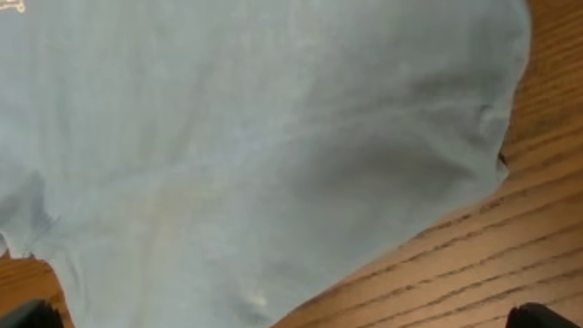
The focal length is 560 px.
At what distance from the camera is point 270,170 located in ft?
0.77

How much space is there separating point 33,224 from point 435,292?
0.621 ft

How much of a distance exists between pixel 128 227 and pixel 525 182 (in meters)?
0.17

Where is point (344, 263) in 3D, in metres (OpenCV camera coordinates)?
(0.022, 0.041, 0.235)

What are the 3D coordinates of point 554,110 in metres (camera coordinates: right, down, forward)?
(0.098, -0.020, 0.209)

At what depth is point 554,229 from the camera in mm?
222

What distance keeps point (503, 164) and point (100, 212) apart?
0.579 feet

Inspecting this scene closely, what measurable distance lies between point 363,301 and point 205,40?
0.430 ft

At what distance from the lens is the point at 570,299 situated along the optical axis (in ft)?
0.75

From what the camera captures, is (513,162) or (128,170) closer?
(513,162)

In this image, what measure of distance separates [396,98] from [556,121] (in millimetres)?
60

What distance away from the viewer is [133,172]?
249 mm

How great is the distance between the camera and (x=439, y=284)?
0.785ft

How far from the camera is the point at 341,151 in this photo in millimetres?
225

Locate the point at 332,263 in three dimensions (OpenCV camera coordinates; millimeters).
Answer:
(17, 41, 237)

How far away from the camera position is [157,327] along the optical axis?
27.2cm

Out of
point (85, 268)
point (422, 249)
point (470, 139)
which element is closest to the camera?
point (470, 139)

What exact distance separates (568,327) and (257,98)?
6.40 inches

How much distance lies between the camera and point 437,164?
21.5 cm

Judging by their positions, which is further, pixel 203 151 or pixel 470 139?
pixel 203 151

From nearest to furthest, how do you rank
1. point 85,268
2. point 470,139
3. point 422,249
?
point 470,139
point 422,249
point 85,268

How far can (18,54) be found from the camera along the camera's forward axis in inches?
9.54
